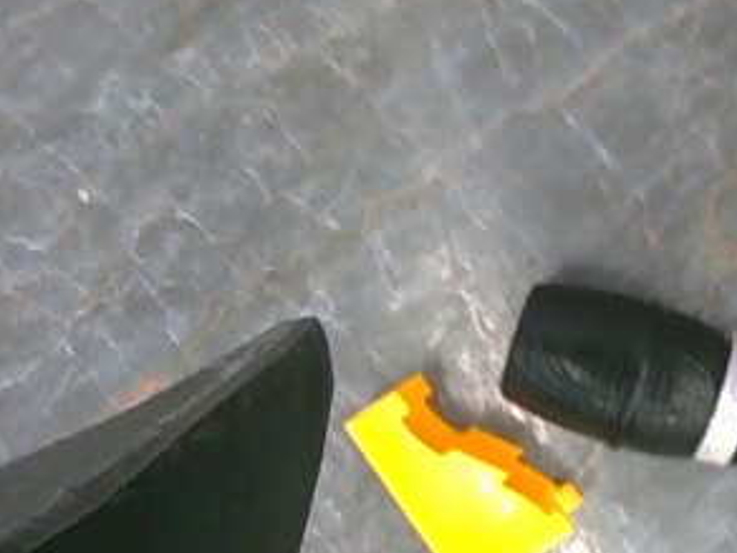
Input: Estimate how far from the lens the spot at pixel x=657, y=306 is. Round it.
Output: 31 centimeters
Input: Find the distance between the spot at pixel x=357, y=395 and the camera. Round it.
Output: 36 centimeters
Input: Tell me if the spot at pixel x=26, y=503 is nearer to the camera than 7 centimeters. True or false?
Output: False
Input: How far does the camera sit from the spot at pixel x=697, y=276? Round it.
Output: 33 centimeters
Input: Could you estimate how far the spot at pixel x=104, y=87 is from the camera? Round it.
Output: 38 centimeters
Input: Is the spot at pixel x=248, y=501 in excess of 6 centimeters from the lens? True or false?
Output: True
